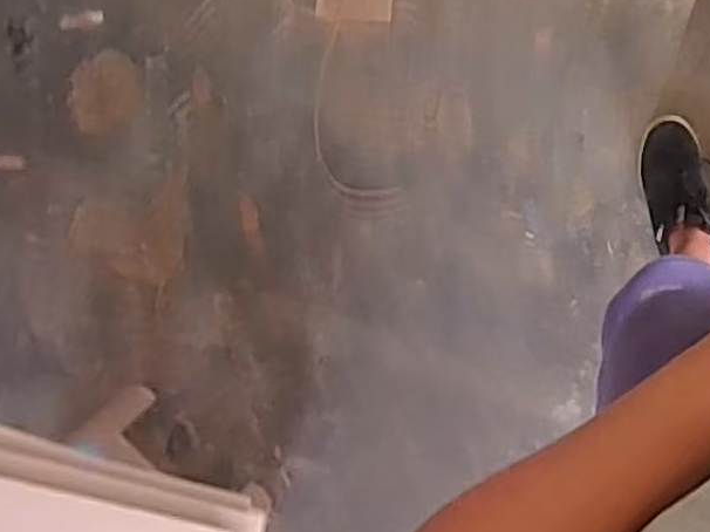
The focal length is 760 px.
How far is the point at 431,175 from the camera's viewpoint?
134.6 centimetres

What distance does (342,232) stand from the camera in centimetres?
143.5

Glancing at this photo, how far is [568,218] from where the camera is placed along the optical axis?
127.5 cm

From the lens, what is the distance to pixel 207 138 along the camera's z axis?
150.2 cm

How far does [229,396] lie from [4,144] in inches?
25.86

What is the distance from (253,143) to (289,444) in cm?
56.6

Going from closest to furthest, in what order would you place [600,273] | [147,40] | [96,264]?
[600,273] → [147,40] → [96,264]

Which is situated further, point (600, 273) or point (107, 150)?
point (107, 150)

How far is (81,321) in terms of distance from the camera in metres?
1.667

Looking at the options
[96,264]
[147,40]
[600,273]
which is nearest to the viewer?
[600,273]

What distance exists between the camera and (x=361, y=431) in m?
1.480

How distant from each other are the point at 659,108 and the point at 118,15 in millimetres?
1019

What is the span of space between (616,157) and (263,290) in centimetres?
70.4

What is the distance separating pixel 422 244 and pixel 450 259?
5.7 centimetres

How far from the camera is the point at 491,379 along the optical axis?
4.507ft

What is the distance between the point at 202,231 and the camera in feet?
5.065

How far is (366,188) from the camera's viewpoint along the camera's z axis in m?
1.400

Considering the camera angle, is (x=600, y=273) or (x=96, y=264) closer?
(x=600, y=273)

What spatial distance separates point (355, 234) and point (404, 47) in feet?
1.149

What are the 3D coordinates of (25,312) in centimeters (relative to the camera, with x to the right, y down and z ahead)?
(-61.7, 6.7, 173.1)

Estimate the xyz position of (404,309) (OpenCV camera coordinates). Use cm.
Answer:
(9.7, 7.2, 141.1)

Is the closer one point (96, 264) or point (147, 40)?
point (147, 40)

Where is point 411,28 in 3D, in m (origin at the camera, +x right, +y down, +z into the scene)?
(0.097, -0.419, 1.308)
